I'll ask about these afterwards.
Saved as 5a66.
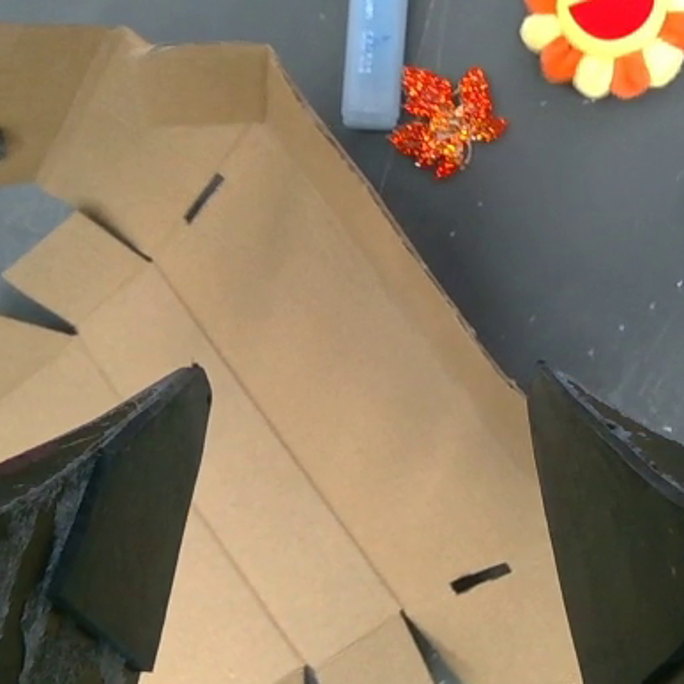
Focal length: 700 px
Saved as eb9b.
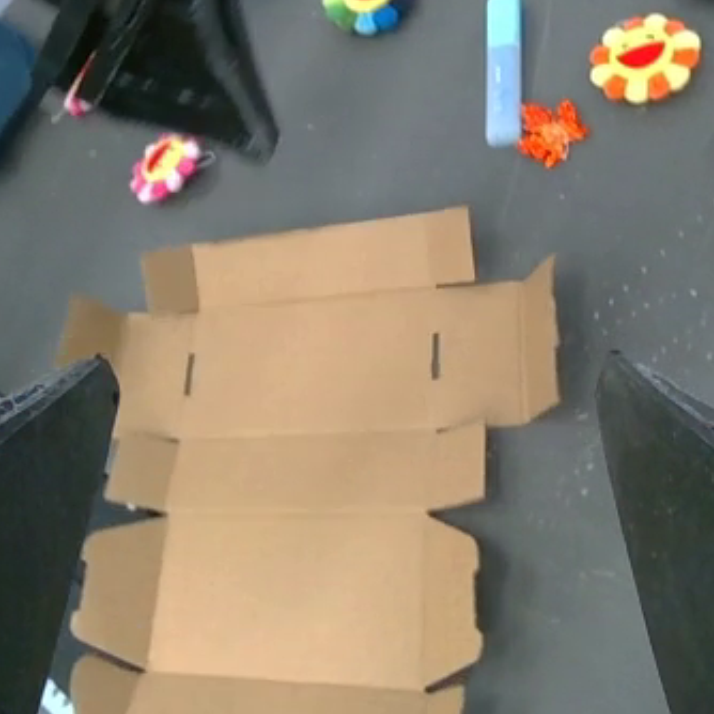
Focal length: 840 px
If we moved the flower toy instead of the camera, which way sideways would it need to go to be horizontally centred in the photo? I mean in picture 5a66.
left

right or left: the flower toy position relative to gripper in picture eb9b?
right

